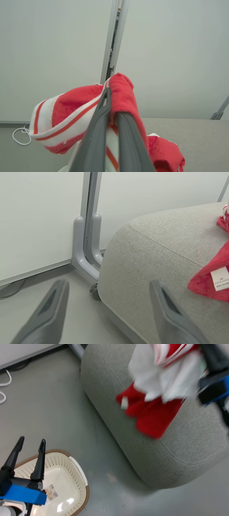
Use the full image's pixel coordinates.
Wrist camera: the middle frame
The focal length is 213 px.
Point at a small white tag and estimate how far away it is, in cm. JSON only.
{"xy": [222, 278], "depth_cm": 32.4}
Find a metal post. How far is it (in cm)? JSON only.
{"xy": [90, 229], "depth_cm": 78.6}
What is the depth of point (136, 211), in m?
0.918
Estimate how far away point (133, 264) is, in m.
0.458
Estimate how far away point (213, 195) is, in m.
1.332
